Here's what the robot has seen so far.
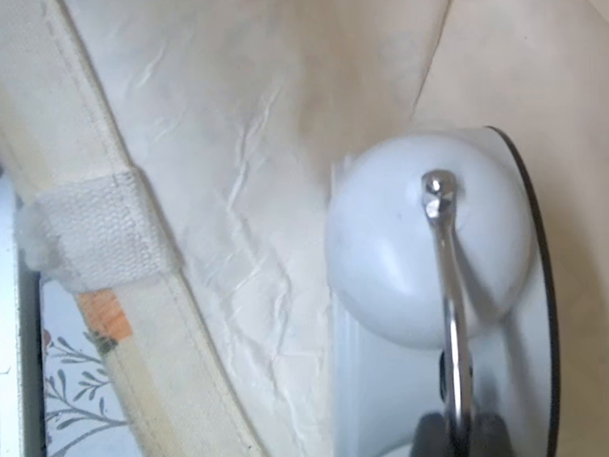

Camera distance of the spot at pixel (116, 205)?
5.8 inches

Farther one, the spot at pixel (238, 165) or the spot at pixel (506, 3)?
The spot at pixel (506, 3)

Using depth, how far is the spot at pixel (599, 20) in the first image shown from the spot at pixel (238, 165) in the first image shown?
7.6 inches

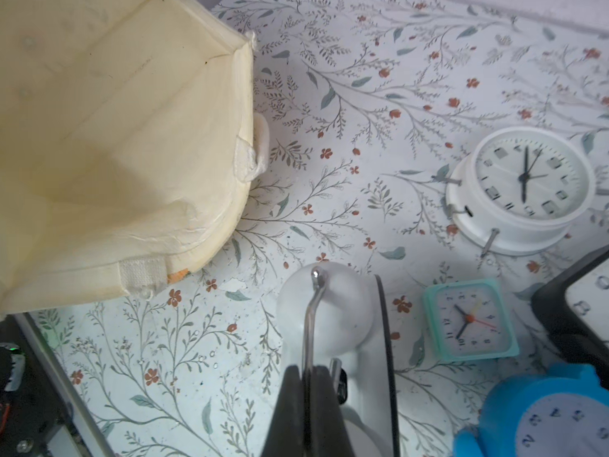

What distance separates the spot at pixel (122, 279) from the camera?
10.1 inches

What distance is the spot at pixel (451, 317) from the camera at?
9.7 inches

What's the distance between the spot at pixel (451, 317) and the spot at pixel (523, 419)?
3.1 inches

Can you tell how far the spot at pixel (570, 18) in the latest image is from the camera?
15.2 inches

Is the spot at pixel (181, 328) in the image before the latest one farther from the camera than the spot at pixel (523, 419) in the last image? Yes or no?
No

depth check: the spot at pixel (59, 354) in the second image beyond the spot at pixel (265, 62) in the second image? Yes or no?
No

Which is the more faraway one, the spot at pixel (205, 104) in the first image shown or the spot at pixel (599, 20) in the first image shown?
The spot at pixel (599, 20) in the first image shown

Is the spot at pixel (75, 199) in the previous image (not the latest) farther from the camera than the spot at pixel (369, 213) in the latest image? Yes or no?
No

